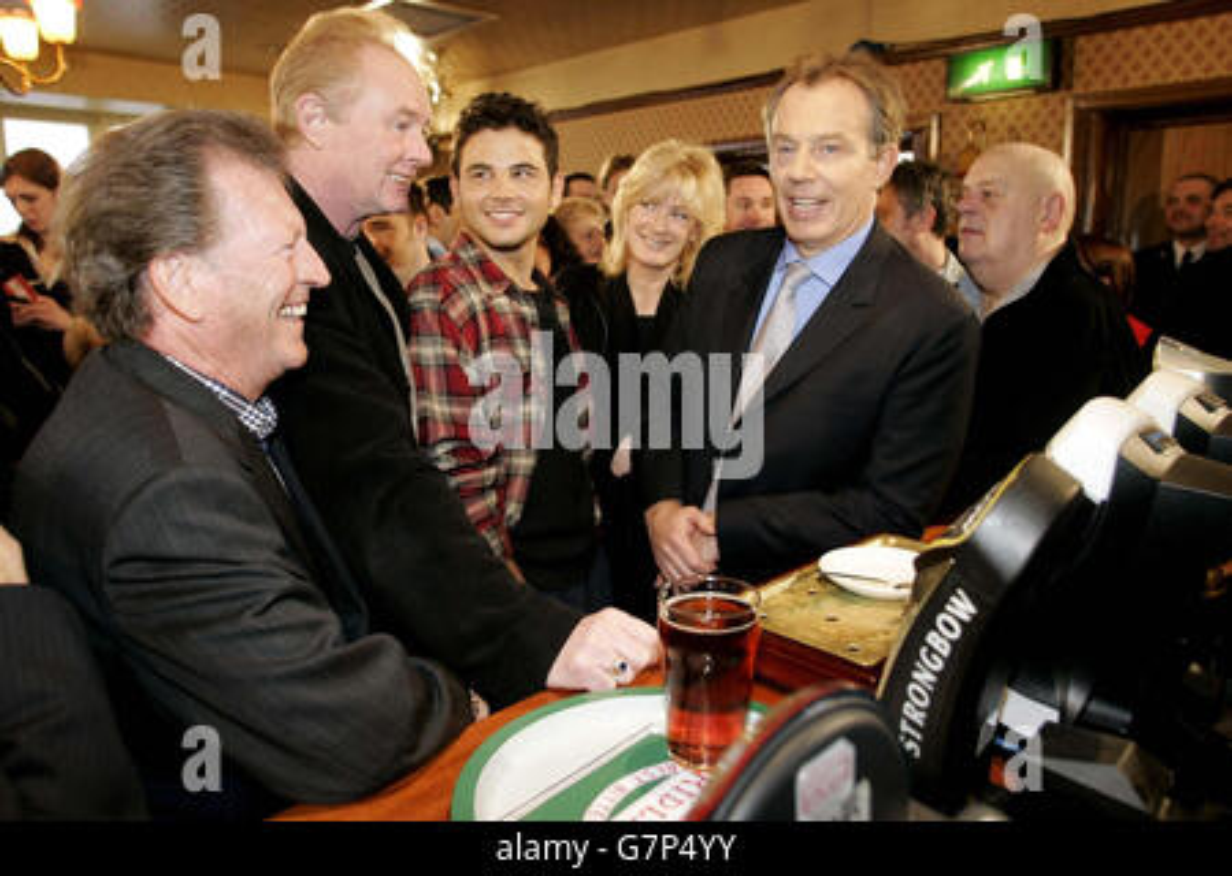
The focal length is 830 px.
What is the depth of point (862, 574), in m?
1.347
